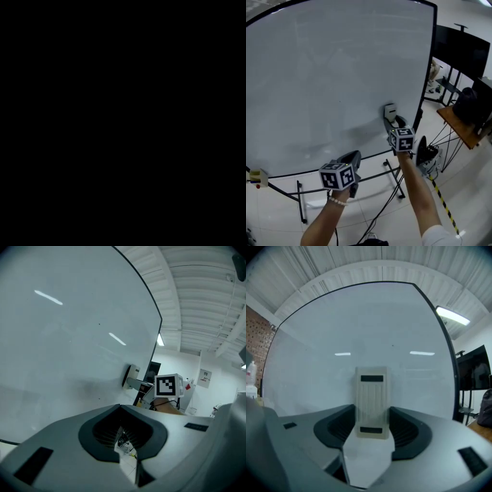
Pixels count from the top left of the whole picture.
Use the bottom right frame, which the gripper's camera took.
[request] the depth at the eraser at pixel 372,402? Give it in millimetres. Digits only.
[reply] 93
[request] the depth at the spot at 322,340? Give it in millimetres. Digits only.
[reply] 178
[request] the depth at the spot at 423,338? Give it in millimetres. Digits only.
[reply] 133
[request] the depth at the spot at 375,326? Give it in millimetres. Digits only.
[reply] 157
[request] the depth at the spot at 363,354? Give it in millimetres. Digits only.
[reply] 150
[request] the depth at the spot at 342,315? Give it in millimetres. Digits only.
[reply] 188
